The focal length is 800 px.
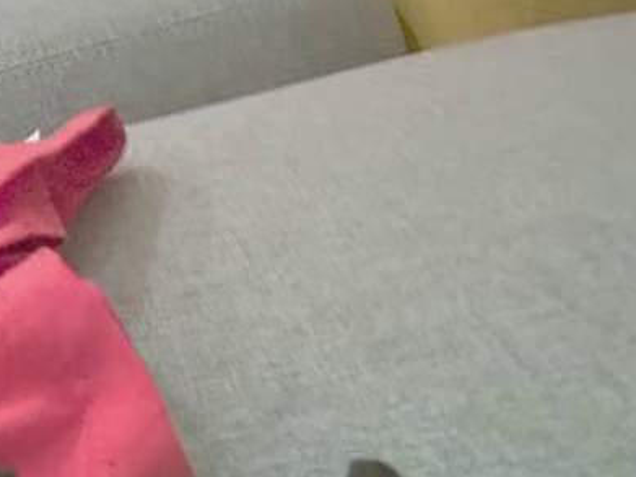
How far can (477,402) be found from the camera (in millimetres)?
165

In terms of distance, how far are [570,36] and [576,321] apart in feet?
0.607

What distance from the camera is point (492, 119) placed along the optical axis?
0.894 ft

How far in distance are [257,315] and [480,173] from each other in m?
0.085

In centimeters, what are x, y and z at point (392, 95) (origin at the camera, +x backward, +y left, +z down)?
(-29.8, -2.4, -4.7)

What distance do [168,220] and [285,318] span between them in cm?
5.8

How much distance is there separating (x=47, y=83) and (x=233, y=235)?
26.4 cm

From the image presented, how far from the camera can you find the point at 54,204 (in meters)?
0.208

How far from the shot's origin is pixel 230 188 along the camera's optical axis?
24.3 cm

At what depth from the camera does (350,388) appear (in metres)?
0.168

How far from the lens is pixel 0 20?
447mm

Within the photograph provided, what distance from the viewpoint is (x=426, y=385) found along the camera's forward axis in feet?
0.554

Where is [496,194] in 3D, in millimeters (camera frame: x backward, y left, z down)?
(-232, -46, -10)

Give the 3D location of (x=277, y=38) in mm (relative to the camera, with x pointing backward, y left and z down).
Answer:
(-489, 25, -110)

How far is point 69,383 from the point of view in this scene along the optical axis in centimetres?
14.0

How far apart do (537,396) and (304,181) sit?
0.102 meters

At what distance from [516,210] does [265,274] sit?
6.8cm

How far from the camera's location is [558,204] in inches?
8.92
